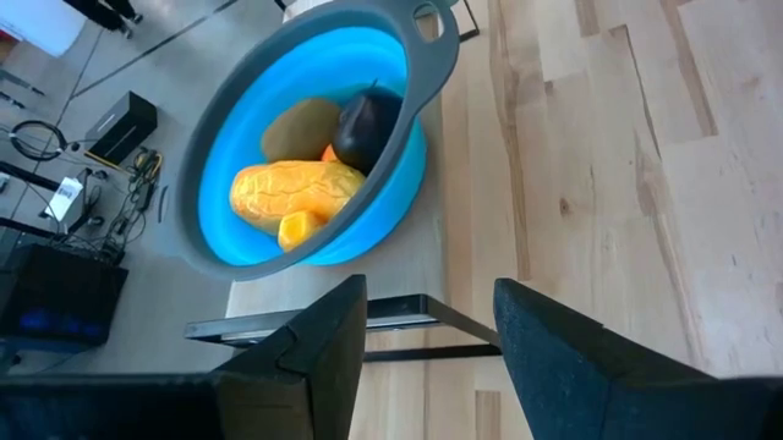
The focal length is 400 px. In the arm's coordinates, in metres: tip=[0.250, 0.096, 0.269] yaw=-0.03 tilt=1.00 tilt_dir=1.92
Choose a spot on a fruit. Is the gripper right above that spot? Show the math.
Fruit: pixel (371, 110)
Spot straight below the gripper: (584, 402)
Error right in the picture ≈ -0.061 m
Error up in the picture ≈ 0.154 m
Picture right, in the arm's axes = (cos(yaw), sin(yaw)) = (cos(-0.03), sin(-0.03)) = (1.000, -0.030)
Picture up, in the arm's axes = (-sin(yaw), cos(yaw)) = (0.030, 1.000)
Move = error right × picture right + error up × picture up = -0.061 × (1.000, -0.030) + 0.154 × (0.030, 1.000) = (-0.056, 0.156) m
Target = tip + move = (0.250, 0.096) + (-0.056, 0.156) = (0.194, 0.252) m
Distance to move = √((-0.056)² + 0.156²) = 0.166 m
Lined up (within 0.02 m)? 0.166 ≥ 0.02, so no
